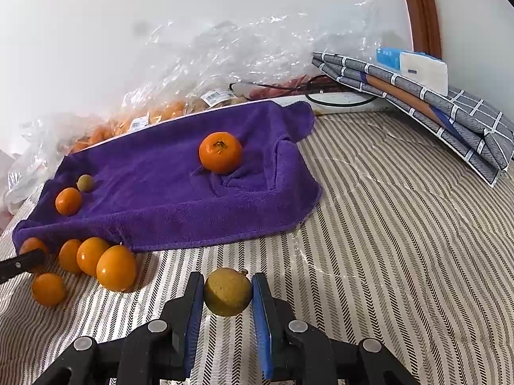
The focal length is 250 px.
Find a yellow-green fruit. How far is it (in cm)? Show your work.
Location: (228, 288)
Edge pixels: (227, 267), (227, 316)
Size in the image = 316 - 267 = 49 px
Real size ≈ 2.3 cm
Depth = focal length × real size / size in the image = 250 × 2.3 / 49 = 11.7 cm
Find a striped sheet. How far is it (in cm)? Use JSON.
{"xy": [418, 258], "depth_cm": 12.8}
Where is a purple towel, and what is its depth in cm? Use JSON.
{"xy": [153, 199], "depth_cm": 25.3}
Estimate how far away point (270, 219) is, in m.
0.168
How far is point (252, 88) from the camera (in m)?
0.390
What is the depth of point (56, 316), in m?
0.170
